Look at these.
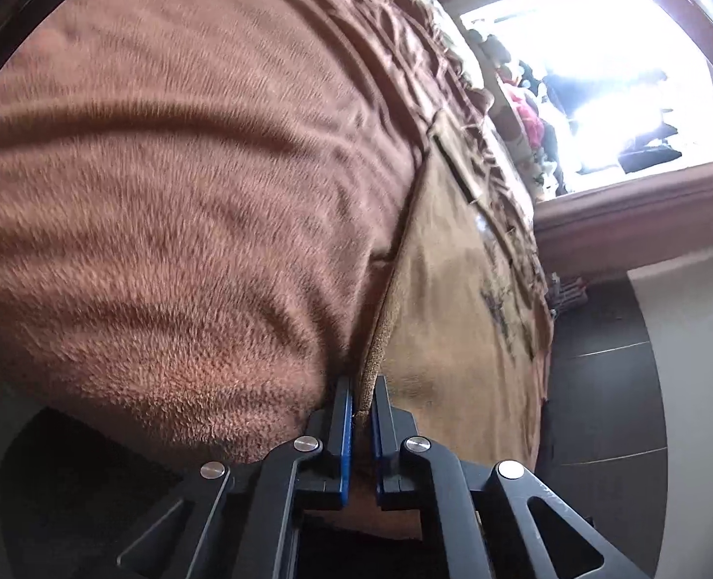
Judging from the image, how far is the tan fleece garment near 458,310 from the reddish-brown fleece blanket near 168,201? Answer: 0.24 meters
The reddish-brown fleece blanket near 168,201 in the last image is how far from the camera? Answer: 0.08 meters
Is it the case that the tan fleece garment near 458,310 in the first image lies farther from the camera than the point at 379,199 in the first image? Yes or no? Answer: yes
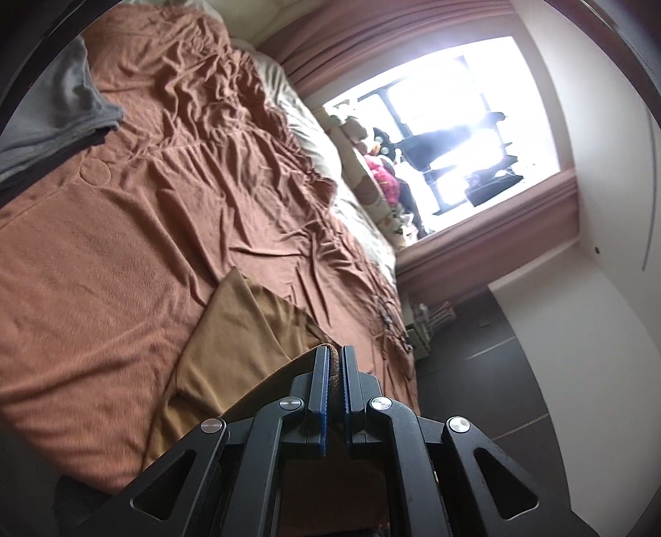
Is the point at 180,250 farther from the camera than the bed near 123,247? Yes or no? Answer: yes
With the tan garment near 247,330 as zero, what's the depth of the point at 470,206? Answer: 1.64 meters
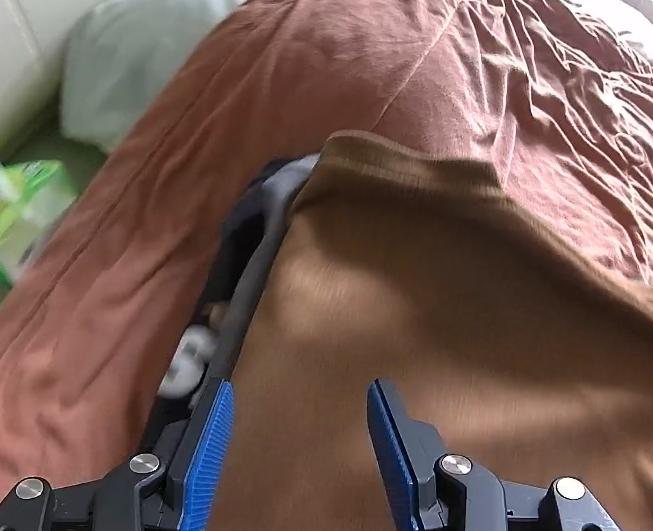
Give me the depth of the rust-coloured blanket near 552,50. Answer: 0.43 meters
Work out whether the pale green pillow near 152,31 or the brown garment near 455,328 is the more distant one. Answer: the pale green pillow
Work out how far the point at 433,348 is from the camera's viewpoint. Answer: 0.16 meters
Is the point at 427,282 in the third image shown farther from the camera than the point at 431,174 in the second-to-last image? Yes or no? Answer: no
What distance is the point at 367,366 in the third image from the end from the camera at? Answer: 0.12 meters
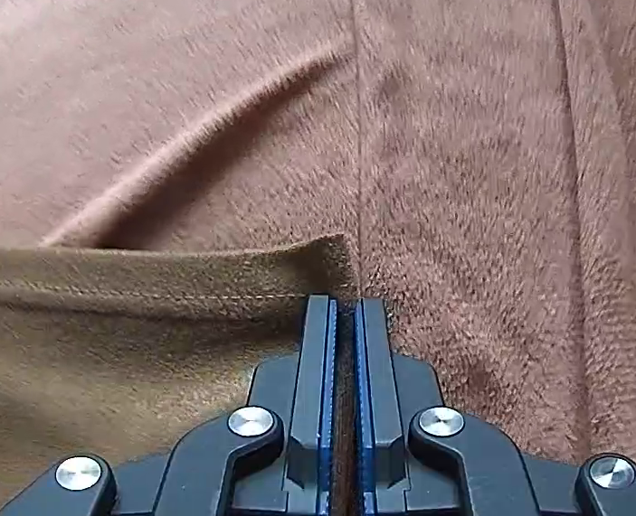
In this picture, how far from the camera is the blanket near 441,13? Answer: 0.15 meters
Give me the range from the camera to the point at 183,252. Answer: 0.14 meters
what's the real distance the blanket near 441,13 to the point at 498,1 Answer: 0.02 meters
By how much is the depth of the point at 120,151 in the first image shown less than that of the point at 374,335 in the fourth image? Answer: 0.04 meters
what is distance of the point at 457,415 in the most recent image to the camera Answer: 0.09 meters
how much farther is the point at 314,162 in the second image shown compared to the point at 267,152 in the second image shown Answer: 0.29 meters
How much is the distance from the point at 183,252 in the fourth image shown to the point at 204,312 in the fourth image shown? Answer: 0.02 meters
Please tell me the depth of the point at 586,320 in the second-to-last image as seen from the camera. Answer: 0.16 meters
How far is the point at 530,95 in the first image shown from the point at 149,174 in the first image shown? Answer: 2.14 meters
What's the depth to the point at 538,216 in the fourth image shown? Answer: 0.13 meters
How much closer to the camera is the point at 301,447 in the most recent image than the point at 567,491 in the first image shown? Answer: 0.96 meters
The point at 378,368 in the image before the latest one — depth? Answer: 0.15 meters
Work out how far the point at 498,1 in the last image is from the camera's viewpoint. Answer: 0.15 meters
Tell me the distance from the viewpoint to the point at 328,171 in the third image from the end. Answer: 1.03 meters
